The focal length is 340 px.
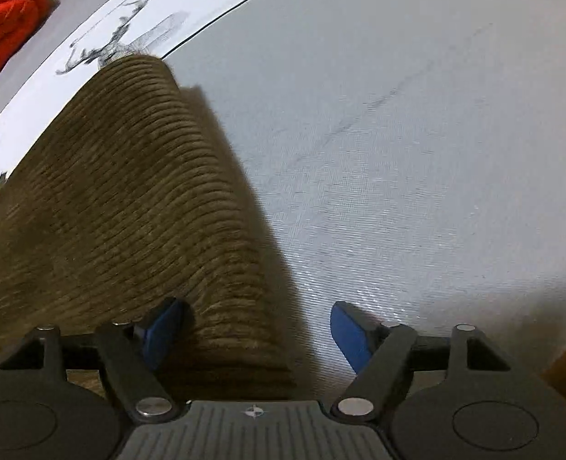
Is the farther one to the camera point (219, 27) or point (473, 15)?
point (219, 27)

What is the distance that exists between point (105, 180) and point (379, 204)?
15.0cm

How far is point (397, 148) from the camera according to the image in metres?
0.180

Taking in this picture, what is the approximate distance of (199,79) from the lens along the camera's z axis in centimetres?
25.6

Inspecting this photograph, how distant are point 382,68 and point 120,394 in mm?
223

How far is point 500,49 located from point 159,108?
22.8 cm

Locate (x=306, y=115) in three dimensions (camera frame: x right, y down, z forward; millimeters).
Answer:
(15, -72, 208)

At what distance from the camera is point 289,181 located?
19.5 centimetres

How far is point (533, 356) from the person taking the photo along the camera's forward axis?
122 mm

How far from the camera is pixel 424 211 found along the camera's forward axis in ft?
0.538

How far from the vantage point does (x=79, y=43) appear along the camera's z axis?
1.309 feet

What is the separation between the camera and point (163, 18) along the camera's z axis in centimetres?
32.5

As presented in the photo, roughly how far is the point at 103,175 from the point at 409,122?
17.8 cm

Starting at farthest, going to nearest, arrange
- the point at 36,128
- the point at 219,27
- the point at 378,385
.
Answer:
1. the point at 36,128
2. the point at 219,27
3. the point at 378,385

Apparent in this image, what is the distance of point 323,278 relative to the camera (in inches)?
6.66

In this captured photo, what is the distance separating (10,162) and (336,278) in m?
0.446

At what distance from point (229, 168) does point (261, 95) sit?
0.060 metres

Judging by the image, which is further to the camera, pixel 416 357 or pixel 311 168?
pixel 311 168

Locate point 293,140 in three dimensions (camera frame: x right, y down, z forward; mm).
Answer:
(7, -54, 204)

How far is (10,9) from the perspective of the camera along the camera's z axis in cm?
47.6

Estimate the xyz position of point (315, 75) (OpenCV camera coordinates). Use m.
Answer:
(0.023, -0.105, 0.217)

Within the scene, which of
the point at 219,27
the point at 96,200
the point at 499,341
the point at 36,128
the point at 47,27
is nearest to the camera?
the point at 499,341

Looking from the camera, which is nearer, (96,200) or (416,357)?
(416,357)
